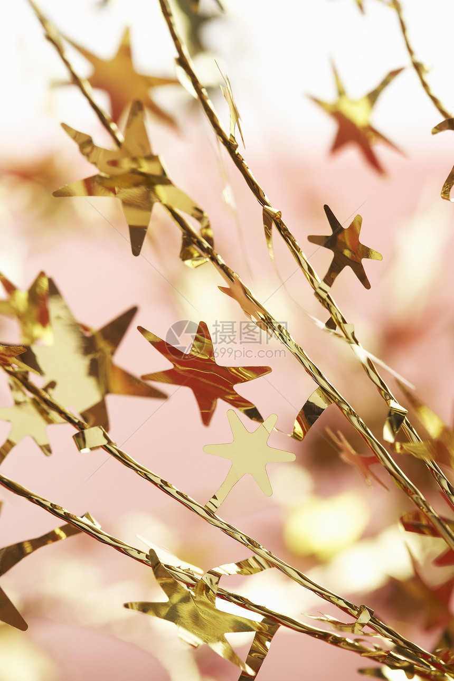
The depth of the surface at <0, 559> is 151mm.
The shiny star ornament at <133, 182> and the surface at <56, 313> differ in depth, and the closer of them is the shiny star ornament at <133, 182>.
The camera is separated from the surface at <115, 68> by 199mm.
Seen from the camera, the surface at <345, 246> lies at a depth of 146mm.
